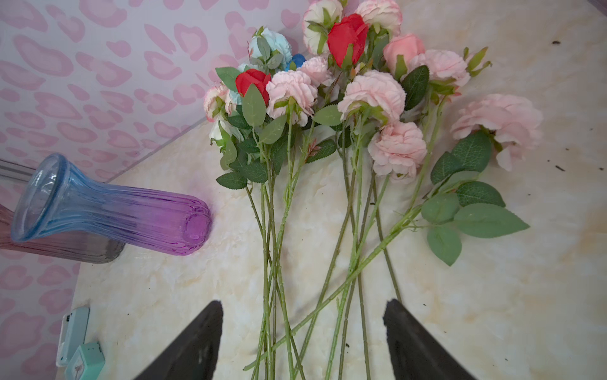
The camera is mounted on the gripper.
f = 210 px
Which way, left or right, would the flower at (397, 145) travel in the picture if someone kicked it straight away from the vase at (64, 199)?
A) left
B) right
B)
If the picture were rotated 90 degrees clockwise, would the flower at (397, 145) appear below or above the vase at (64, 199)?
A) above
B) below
B)
